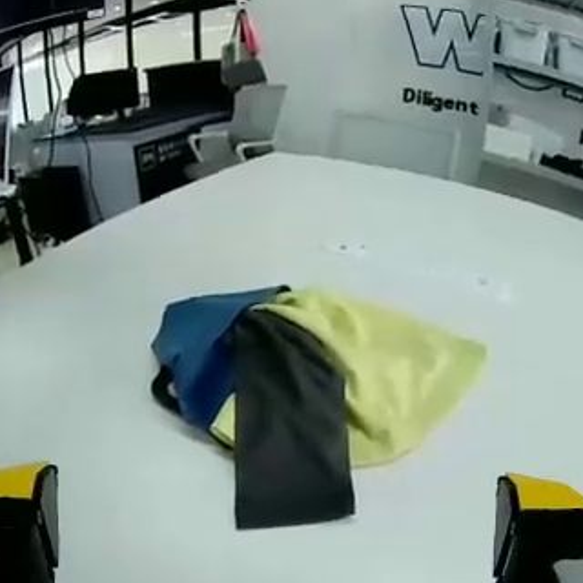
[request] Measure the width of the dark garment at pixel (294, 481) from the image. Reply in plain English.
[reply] The breadth of the dark garment at pixel (294, 481) is about 8.8 cm.
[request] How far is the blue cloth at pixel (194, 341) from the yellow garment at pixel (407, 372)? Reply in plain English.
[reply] The distance of the blue cloth at pixel (194, 341) from the yellow garment at pixel (407, 372) is about 20.7 cm.
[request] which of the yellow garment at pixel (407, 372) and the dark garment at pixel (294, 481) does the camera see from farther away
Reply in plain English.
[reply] Ranking the yellow garment at pixel (407, 372) and the dark garment at pixel (294, 481) by depth, the farther comes out as the yellow garment.
